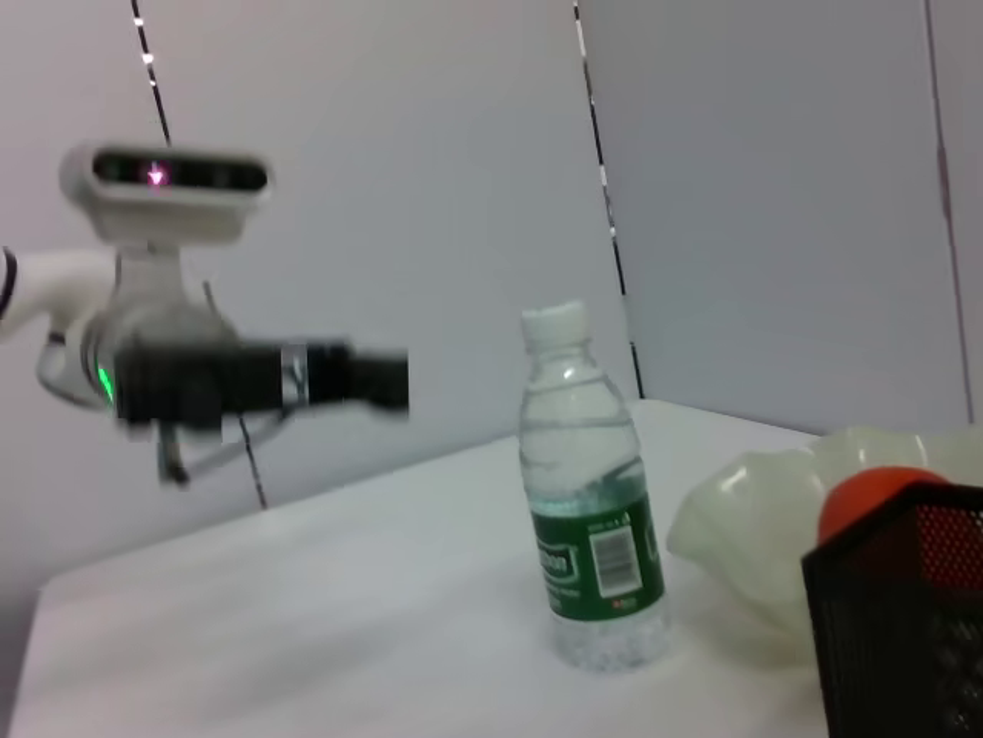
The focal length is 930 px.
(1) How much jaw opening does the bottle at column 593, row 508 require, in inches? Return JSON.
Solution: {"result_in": 2.2}
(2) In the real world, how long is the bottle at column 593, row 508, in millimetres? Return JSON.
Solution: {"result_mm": 179}
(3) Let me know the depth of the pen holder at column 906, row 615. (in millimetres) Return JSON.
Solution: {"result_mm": 265}
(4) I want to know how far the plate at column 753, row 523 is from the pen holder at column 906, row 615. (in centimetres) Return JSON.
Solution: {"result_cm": 25.6}
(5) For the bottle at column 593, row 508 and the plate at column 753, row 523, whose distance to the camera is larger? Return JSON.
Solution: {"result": "plate"}
